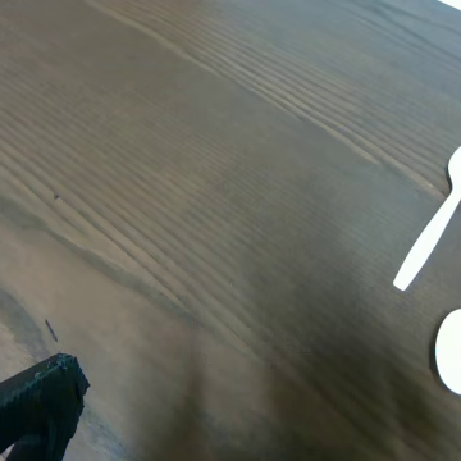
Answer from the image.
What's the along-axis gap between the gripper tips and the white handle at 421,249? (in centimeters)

roughly 17.1 centimeters

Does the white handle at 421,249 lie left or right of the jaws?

right

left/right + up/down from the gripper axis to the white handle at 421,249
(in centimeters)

right 9.8 centimeters, down 5.9 centimeters

